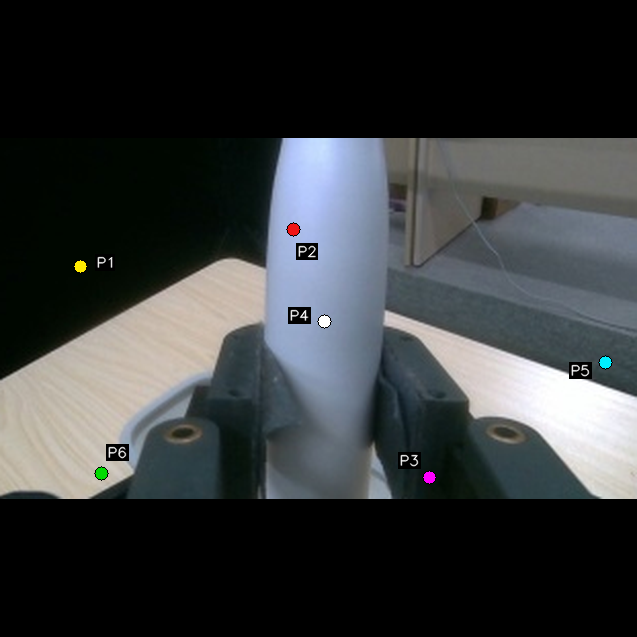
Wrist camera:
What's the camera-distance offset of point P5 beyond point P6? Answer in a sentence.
Point P5 is farther by 119.5 centimetres.
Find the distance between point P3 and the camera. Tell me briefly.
Estimated at 7.8 centimetres.
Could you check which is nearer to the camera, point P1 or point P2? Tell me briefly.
Closer: point P2
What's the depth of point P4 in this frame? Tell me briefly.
Roughly 8.6 centimetres from the viewpoint.
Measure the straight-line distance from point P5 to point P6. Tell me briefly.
Roughly 163.0 centimetres.
